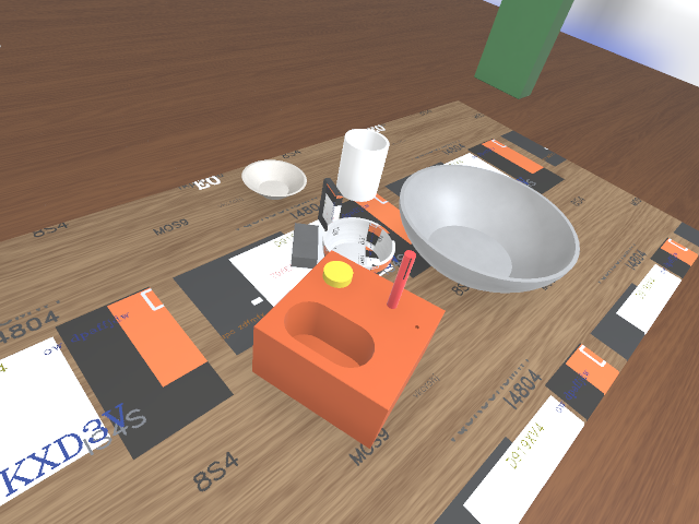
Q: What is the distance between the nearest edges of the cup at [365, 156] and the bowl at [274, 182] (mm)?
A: 48
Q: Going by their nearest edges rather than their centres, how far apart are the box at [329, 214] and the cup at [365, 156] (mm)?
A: 60
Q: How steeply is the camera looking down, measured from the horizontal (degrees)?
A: 43
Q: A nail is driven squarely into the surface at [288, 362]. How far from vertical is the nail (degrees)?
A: 90
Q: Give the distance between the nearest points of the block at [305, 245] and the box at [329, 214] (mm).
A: 13
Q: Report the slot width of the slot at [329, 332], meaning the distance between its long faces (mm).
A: 45
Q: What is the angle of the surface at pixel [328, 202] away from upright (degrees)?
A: 0
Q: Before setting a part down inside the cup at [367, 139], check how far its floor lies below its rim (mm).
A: 78
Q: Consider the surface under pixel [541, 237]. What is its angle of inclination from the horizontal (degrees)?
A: 51
